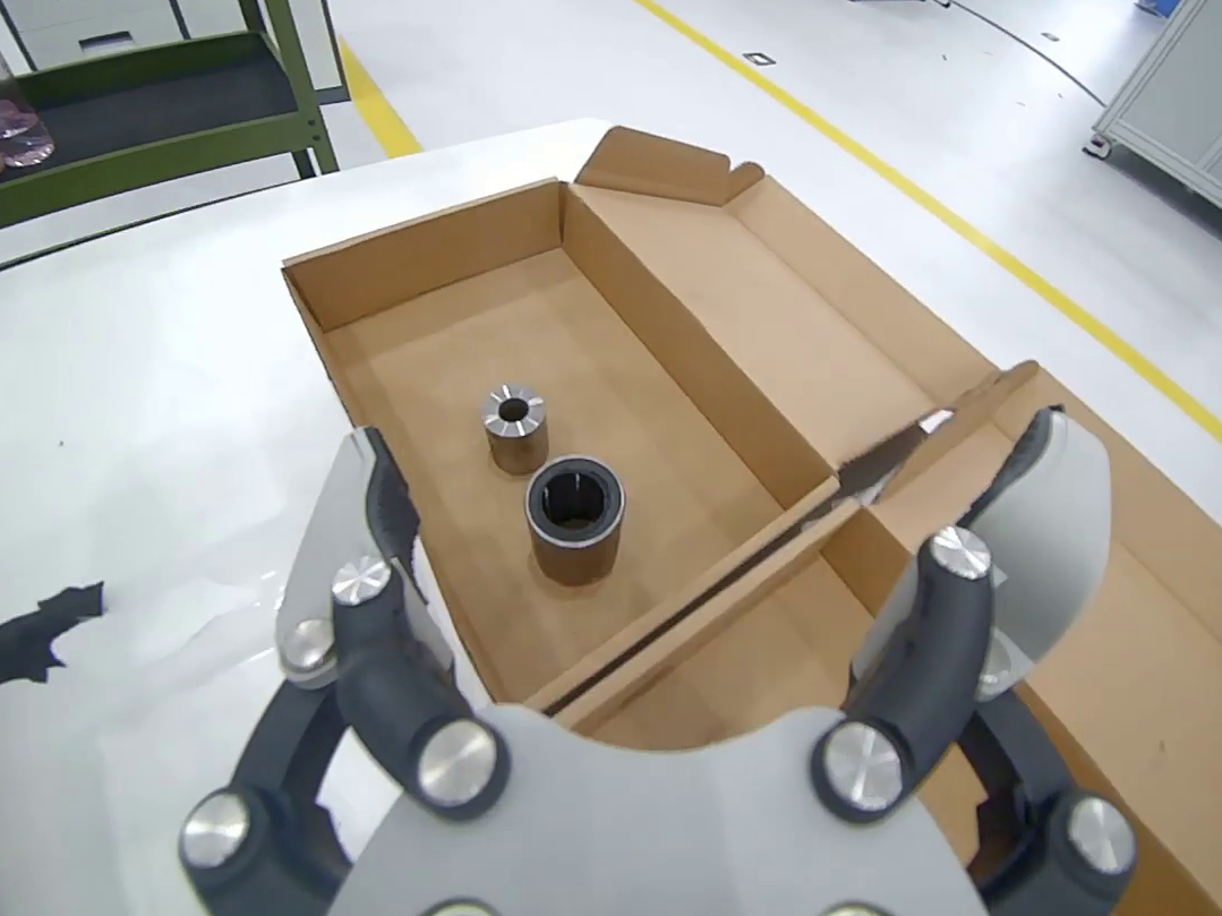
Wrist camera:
**Compute the real length of the silver bushing.**
~5.8 centimetres.

**What's the distance to the silver bushing from the camera position?**
~32.0 centimetres.

**I need the width of the silver bushing.**
~3.4 centimetres.

